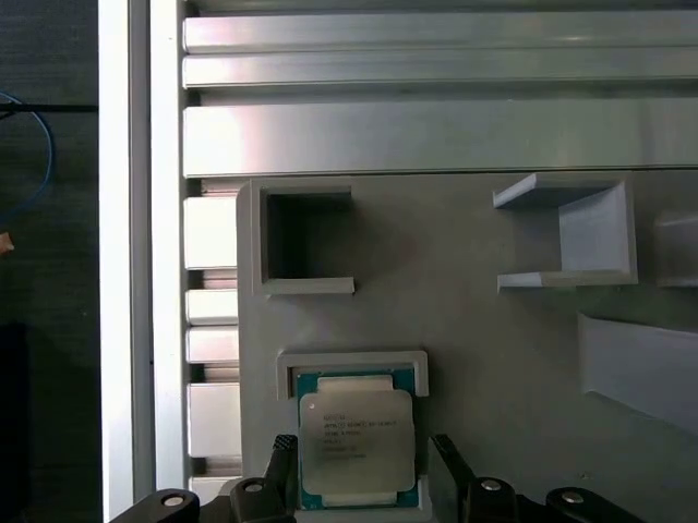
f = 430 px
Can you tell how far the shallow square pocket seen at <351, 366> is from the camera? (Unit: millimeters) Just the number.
167
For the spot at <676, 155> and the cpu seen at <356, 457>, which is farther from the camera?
spot at <676, 155>
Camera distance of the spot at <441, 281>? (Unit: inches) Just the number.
7.0
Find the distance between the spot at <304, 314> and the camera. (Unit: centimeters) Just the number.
17.8
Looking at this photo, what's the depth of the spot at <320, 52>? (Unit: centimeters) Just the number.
18.8
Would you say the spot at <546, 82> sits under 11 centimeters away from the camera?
no
